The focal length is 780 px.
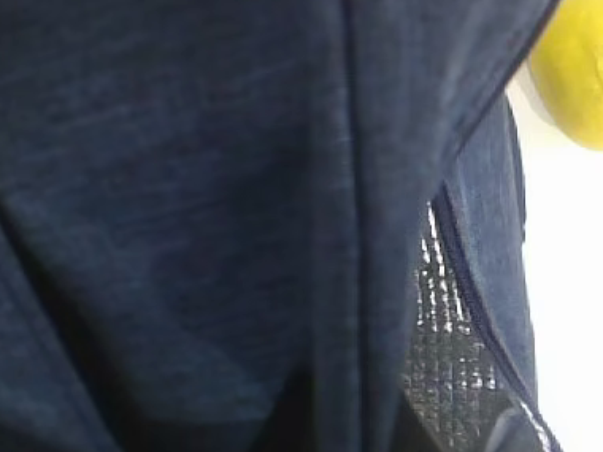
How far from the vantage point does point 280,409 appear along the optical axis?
0.10m

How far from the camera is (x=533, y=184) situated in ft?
1.12

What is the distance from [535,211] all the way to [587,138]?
3.8cm

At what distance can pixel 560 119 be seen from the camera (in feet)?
1.10

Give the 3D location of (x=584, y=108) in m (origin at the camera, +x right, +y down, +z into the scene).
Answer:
(0.119, -0.049, 0.325)

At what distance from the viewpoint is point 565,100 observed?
0.33m

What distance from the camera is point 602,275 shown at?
355 mm

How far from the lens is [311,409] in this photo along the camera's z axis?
10.3 centimetres

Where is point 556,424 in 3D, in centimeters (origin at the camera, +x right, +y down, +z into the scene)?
(11.8, 9.2, 35.9)

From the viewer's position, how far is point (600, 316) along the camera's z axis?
0.36 m

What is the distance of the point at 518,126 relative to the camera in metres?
0.34

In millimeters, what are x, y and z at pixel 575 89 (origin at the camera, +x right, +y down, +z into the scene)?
(115, -57, 325)

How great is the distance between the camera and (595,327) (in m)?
0.36
